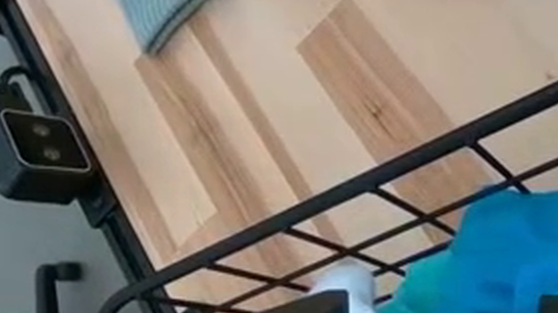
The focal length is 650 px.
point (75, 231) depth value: 179 cm
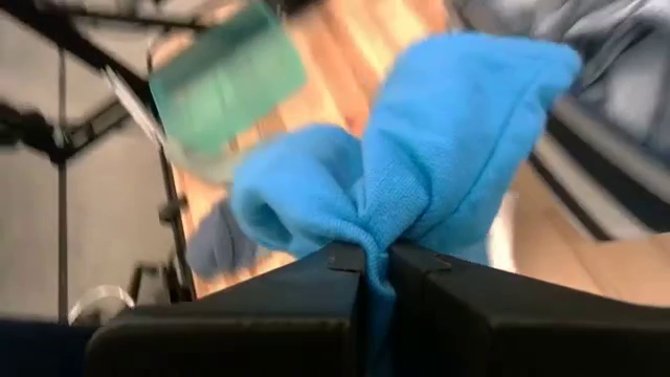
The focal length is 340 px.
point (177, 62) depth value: 63 cm
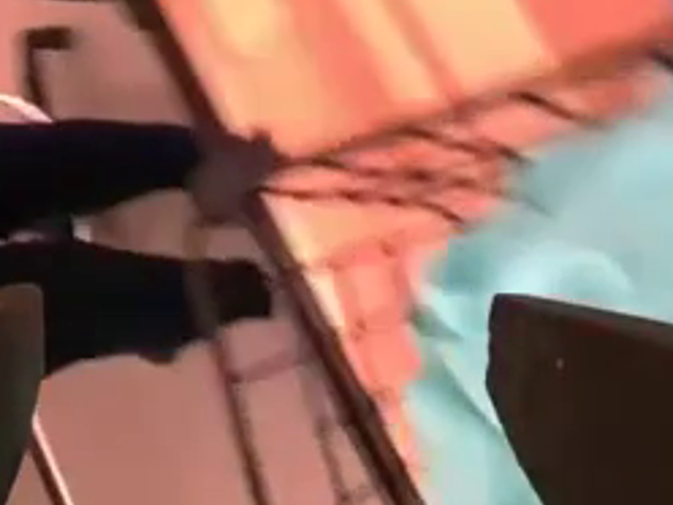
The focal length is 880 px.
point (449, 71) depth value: 35 cm
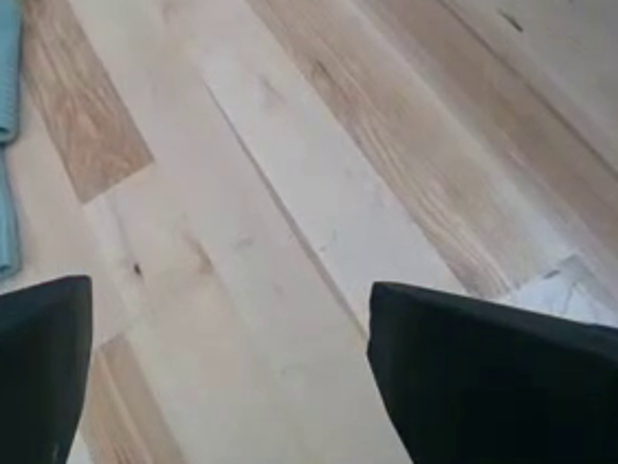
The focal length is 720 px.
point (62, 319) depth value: 9 cm
